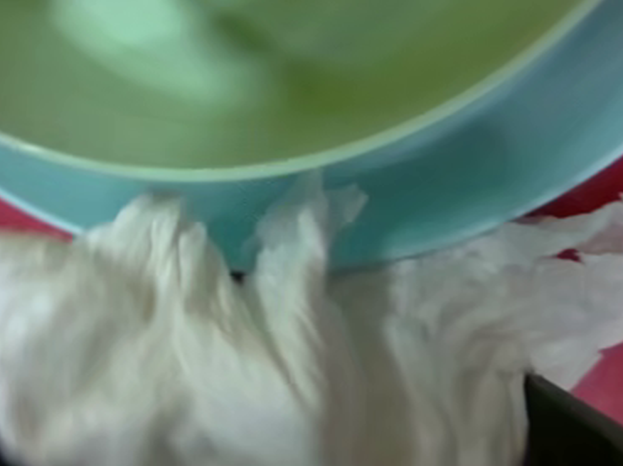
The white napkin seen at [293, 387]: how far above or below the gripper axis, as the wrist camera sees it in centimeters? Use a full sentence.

On the wrist cam picture, the white napkin is away from where the fingers aim, vertically, by 2.1cm up.

